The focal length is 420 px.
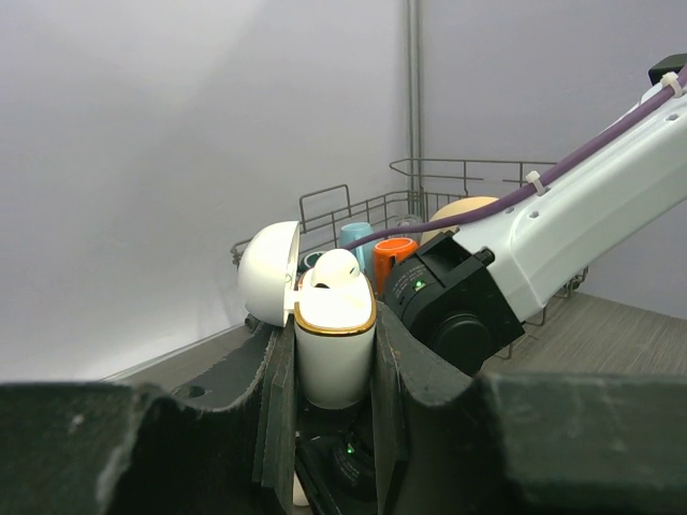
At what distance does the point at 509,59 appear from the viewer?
80.6 centimetres

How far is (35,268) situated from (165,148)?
25.3 centimetres

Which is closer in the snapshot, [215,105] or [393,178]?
[215,105]

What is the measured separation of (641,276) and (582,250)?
2.036ft

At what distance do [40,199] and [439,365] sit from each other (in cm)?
65.8

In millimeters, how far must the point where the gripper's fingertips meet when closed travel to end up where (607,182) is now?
184

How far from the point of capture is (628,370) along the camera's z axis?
0.579 meters

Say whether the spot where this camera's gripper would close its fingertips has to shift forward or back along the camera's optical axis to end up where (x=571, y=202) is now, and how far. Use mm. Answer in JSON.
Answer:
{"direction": "forward", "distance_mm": 87}

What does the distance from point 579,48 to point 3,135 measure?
880 mm

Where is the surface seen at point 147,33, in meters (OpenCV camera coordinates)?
(-0.287, -0.330, 0.608)

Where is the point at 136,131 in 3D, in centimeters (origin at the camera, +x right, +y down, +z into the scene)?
(-31.2, -19.3, 62.9)

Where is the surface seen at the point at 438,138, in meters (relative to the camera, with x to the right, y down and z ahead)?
(0.217, -0.280, 0.973)

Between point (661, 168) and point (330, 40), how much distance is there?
71.7 cm

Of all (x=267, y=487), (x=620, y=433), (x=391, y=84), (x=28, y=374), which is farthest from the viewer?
(x=391, y=84)

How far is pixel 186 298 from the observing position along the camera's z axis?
2.442 feet

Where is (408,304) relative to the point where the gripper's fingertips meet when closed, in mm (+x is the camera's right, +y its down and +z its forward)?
(41, 8, 103)

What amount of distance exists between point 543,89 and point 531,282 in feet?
2.219

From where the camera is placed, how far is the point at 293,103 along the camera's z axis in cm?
79.0

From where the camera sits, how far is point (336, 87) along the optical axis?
2.775 feet

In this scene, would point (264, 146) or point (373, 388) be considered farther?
point (264, 146)

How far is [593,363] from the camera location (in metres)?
0.603

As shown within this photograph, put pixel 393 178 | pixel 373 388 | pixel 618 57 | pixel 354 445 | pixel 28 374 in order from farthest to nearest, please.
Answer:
pixel 393 178 → pixel 618 57 → pixel 28 374 → pixel 354 445 → pixel 373 388

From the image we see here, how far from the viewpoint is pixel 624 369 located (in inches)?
22.94

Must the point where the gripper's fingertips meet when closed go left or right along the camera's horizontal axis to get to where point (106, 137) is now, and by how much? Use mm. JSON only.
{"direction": "left", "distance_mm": 341}

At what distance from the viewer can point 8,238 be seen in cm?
55.9

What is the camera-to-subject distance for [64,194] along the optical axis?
0.588 m

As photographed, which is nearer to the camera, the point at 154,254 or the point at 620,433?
the point at 620,433
